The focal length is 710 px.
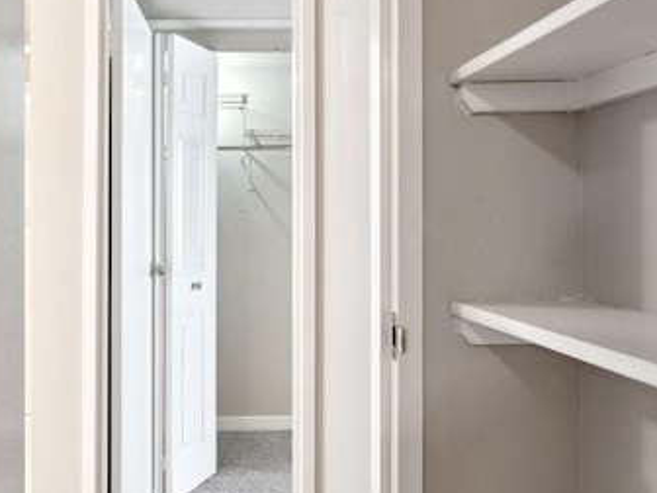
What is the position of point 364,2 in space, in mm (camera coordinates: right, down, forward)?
(84, -586, 1717)

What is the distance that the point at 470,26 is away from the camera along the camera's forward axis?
51.9 inches

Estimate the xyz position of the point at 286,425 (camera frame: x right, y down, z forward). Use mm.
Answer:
(-280, 1152, 4600)

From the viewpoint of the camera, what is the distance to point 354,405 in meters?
1.83

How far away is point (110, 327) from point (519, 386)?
62.3 inches

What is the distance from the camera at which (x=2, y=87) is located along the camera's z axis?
970 mm

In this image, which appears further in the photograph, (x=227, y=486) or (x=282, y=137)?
(x=282, y=137)

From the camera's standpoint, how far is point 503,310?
3.88 feet

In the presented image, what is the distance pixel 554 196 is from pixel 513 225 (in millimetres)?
92

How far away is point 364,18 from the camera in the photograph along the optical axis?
5.62 feet

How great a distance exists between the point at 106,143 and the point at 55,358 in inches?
29.7

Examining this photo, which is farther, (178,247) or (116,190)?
(178,247)

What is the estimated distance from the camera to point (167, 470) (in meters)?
3.31

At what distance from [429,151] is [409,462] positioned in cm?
56

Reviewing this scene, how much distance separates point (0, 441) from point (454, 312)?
2.55 feet

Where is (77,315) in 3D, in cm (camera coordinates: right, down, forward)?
(-85, 24, 234)

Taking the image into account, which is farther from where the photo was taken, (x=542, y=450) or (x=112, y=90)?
(x=112, y=90)

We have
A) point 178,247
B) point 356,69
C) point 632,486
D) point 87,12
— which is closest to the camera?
point 632,486

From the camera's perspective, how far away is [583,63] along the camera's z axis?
1.15m

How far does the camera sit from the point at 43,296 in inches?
91.9

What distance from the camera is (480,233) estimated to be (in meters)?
1.33

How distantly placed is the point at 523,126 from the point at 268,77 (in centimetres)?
343

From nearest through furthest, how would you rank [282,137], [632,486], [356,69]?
[632,486] < [356,69] < [282,137]
